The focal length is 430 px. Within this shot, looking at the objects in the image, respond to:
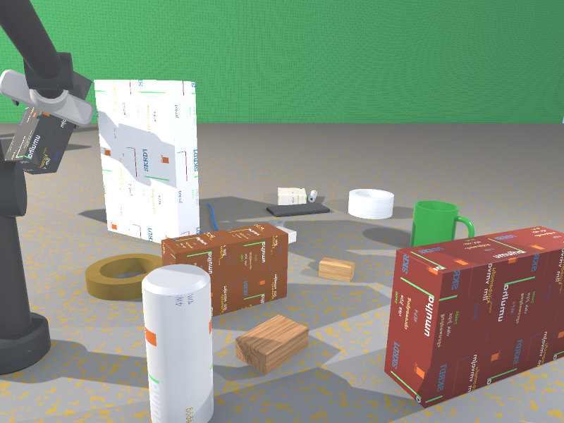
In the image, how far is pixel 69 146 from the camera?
207.1 centimetres

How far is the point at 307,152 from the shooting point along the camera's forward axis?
2044 mm

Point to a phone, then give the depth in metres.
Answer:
[297, 209], 1.010 metres

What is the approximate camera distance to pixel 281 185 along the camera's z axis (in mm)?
1315

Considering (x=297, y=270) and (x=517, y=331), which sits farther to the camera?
(x=297, y=270)

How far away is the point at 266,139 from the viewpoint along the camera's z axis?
2584 millimetres

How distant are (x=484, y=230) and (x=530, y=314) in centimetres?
53.2

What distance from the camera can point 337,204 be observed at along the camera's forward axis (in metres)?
1.104

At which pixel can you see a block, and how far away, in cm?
[271, 343], 44.0 cm

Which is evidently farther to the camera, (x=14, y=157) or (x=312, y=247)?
(x=14, y=157)

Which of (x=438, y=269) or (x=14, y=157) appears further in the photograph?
(x=14, y=157)

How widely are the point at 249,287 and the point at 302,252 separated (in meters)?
0.225

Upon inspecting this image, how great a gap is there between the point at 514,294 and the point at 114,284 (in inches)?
18.63

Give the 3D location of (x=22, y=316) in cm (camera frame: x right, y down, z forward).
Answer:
(-26.3, 10.6, 43.1)

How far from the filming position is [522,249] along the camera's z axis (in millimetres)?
411

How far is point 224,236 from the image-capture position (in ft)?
1.808

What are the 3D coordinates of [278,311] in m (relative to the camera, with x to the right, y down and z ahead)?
(-0.004, 0.130, 0.556)

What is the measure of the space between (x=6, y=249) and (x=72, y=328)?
14.2 centimetres

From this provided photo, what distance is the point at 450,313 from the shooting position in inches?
14.54
